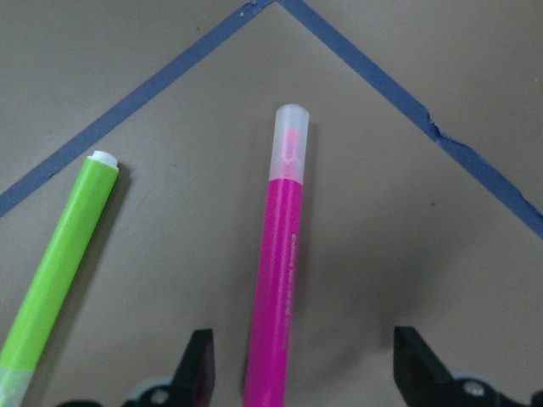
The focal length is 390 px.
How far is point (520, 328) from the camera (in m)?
0.158
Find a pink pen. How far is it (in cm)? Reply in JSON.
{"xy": [272, 311], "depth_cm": 15.6}
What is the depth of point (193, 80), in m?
0.198
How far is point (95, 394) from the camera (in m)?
0.165
